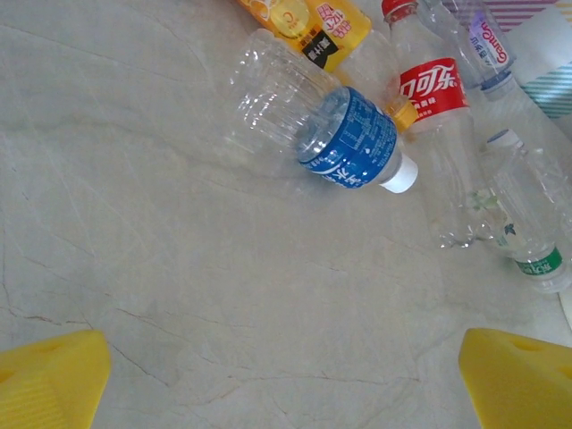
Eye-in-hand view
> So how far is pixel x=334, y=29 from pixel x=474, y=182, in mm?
177 mm.
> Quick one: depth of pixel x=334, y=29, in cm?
24.6 cm.
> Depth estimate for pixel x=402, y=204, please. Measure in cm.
32.8 cm.
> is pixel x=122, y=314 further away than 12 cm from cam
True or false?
True.
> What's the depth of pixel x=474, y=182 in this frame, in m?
0.305 m.
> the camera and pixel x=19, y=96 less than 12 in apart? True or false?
True.
